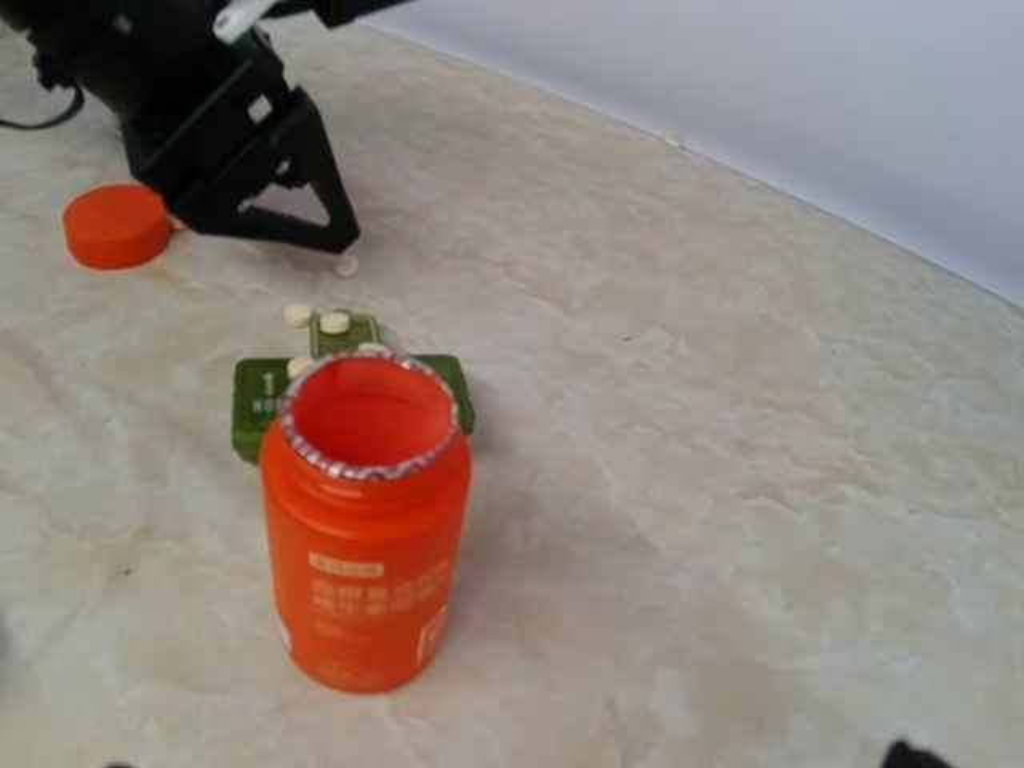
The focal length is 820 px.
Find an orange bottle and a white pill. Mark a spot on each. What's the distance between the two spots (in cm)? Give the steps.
Orange bottle: pixel (375, 640), depth ≈ 21.7 cm
White pill: pixel (336, 324), depth ≈ 34.2 cm
Difference in the image plane ≈ 10.2 cm
Depth difference = 34.2 − 21.7 = 12.5 cm
Distance = √(difference in the image plane² + depth difference²) = √(10.2² + 12.5²) = 16.1 cm
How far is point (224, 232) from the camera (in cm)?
31.0
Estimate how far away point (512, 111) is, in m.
0.548
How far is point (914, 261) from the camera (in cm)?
48.8
